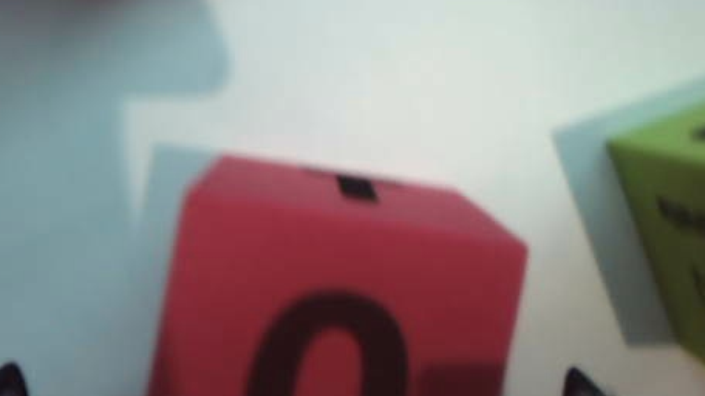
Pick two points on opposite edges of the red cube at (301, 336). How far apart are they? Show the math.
True size ~ 4.9 cm
Endpoints: (162, 315), (503, 367)
Apparent size = sqrt((503 - 162)**2 + (367 - 315)**2) = 345 px
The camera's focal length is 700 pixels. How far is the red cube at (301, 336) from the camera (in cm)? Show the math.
Depth = focal length * true size / apparent size = 700 * 4.9 / 345 = 9.9 cm
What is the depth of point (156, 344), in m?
0.098
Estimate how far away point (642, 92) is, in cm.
15.5
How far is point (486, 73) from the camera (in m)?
0.152
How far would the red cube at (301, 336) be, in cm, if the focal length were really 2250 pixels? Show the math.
Depth = focal length * true size / apparent size = 2250 * 4.9 / 345 = 32.0 cm
